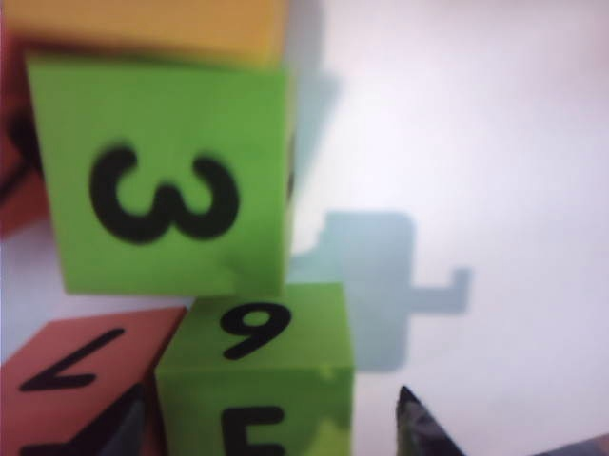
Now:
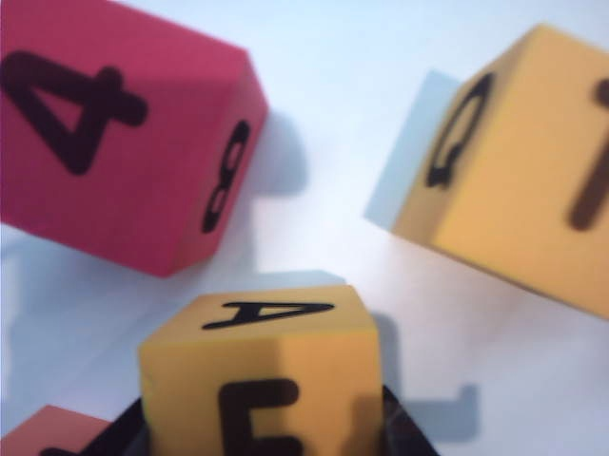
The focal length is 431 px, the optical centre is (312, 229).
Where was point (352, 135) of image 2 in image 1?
out of view
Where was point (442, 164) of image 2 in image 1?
out of view
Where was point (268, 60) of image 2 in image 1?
out of view
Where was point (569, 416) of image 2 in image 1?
[530, 117]
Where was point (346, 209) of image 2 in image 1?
out of view
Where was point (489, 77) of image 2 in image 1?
out of view
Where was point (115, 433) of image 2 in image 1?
on the gripper
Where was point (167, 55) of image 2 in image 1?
out of view
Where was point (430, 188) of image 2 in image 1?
out of view
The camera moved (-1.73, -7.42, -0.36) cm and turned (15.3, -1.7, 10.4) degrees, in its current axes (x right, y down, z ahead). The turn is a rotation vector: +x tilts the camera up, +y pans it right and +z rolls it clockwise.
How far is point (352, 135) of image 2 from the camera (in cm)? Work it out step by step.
In image 1: out of view, so can't triangulate
Estimated depth ≈ 14.0 cm
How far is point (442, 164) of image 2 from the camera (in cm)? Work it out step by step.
In image 1: out of view, so can't triangulate
Estimated depth ≈ 11.3 cm
